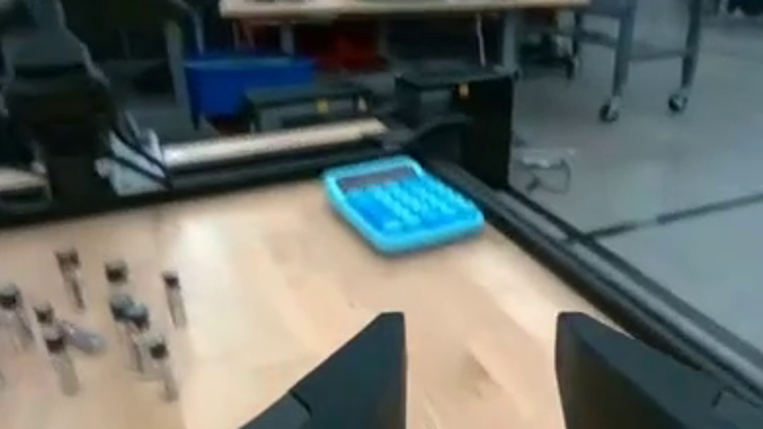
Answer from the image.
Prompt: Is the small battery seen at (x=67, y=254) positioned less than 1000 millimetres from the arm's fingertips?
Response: yes

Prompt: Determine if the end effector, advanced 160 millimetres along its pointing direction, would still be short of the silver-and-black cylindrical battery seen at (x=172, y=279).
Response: yes

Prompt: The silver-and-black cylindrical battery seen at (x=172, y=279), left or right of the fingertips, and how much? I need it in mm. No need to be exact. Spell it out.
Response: one hundred eighty-seven millimetres to the left

